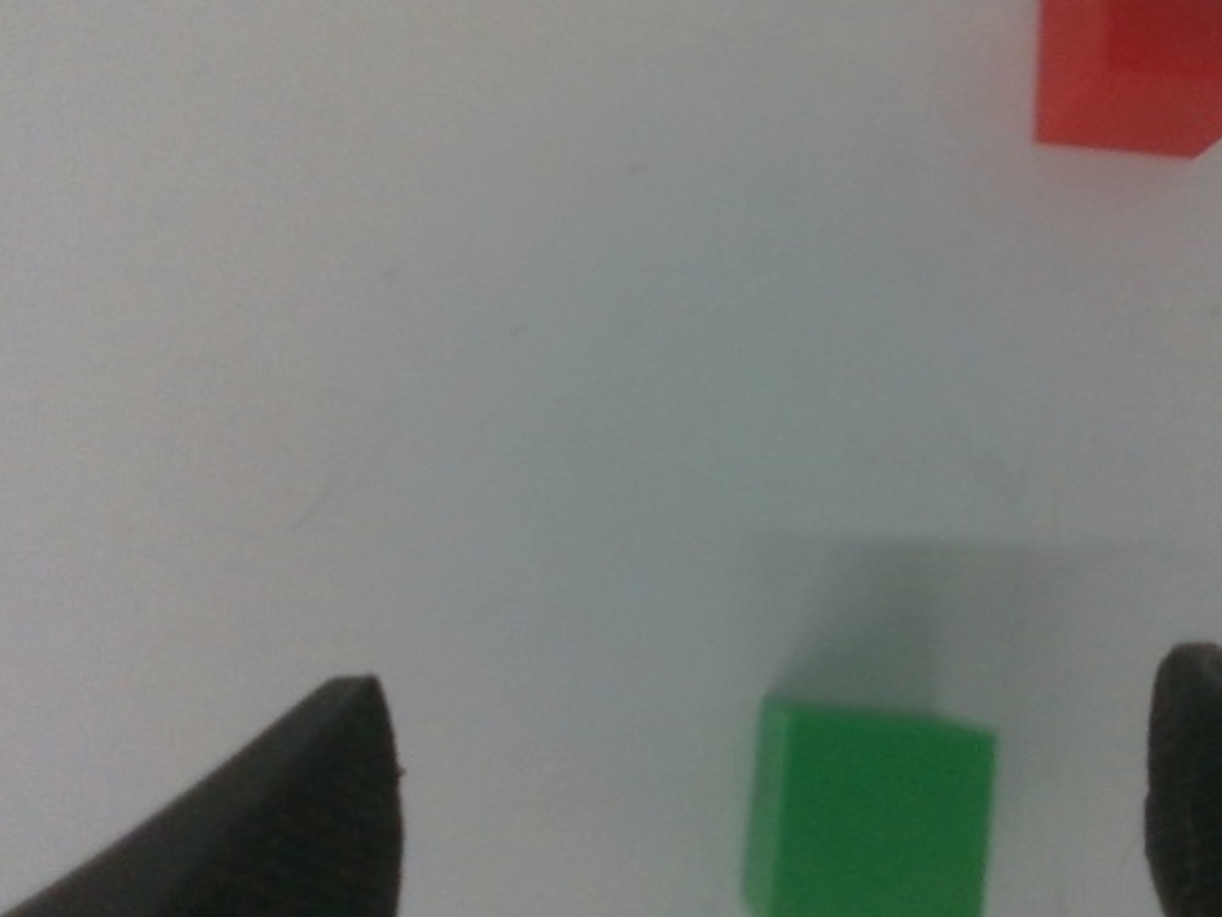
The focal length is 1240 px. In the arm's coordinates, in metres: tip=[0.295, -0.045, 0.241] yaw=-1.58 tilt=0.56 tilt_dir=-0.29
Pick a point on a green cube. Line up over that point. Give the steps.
Green cube: at (871, 811)
Where the gripper would land: (632, 693)
Gap right in the image ≈ 0.052 m
Gap up in the image ≈ -0.028 m
Image right, in the arm's axes = (cos(yaw), sin(yaw)) = (cos(-1.58), sin(-1.58)) = (-0.009, -1.000)
Image up, in the arm's axes = (-sin(yaw), cos(yaw)) = (1.000, -0.009)
Move = gap right * image right + gap up * image up = 0.052 * (-0.009, -1.000) + (-0.028) * (1.000, -0.009) = (-0.028, -0.052) m
Target = tip + move = (0.295, -0.045) + (-0.028, -0.052) = (0.267, -0.097) m
Distance to move = sqrt((-0.028)^2 + (-0.052)^2) = 0.059 m
Lined up before moving (within 0.02 m)? 0.059 >= 0.02, so no
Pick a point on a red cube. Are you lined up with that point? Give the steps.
Red cube: at (1160, 45)
Where the gripper would land: (632, 693)
Gap right in the image ≈ 0.132 m
Gap up in the image ≈ 0.159 m
Image right, in the arm's axes = (cos(yaw), sin(yaw)) = (cos(-1.58), sin(-1.58)) = (-0.009, -1.000)
Image up, in the arm's axes = (-sin(yaw), cos(yaw)) = (1.000, -0.009)
Move = gap right * image right + gap up * image up = 0.132 * (-0.009, -1.000) + 0.159 * (1.000, -0.009) = (0.158, -0.133) m
Target = tip + move = (0.295, -0.045) + (0.158, -0.133) = (0.453, -0.178) m
Distance to move = sqrt(0.158^2 + (-0.133)^2) = 0.207 m
Lined up (within 0.02 m)? 0.207 >= 0.02, so no
